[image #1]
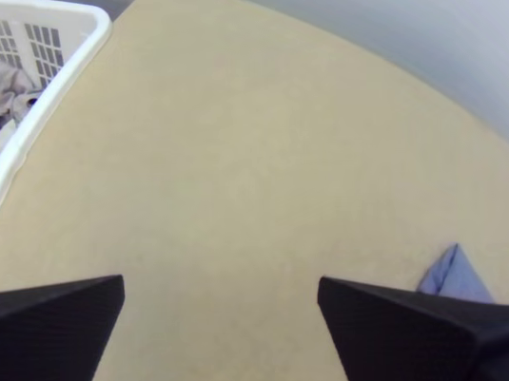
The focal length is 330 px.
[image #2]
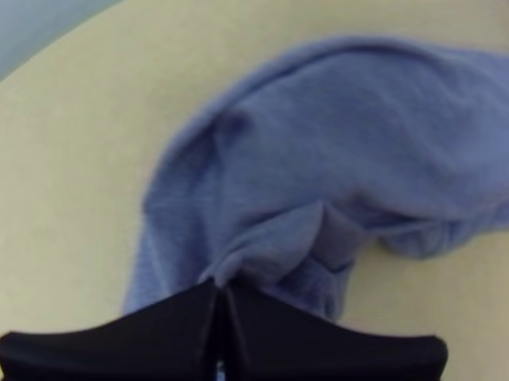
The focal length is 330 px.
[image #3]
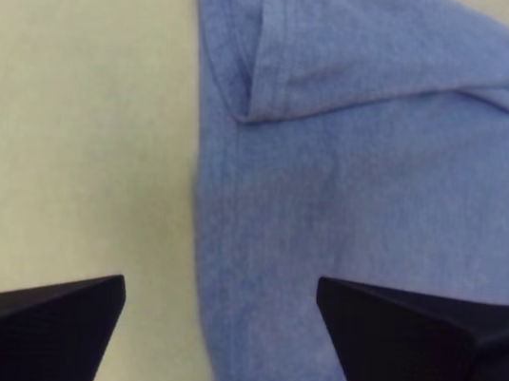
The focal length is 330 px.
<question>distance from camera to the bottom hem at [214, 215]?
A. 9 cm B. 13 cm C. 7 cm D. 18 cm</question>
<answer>D</answer>
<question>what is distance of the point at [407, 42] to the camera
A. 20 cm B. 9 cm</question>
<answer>A</answer>
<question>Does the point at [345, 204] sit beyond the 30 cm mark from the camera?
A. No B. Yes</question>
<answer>A</answer>
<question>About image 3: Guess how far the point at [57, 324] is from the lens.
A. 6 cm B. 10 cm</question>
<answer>A</answer>
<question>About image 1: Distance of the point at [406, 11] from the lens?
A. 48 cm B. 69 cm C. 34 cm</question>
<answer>A</answer>
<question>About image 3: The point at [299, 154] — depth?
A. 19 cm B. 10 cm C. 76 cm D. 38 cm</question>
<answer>A</answer>
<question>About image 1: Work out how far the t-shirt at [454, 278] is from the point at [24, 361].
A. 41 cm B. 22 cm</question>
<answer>A</answer>
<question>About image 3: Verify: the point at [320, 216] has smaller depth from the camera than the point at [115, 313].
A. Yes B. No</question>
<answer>B</answer>
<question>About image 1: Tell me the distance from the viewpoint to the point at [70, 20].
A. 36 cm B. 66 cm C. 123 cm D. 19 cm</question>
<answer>A</answer>
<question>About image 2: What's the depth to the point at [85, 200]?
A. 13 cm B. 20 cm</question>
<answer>B</answer>
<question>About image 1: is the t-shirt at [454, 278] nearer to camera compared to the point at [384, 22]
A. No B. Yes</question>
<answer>B</answer>
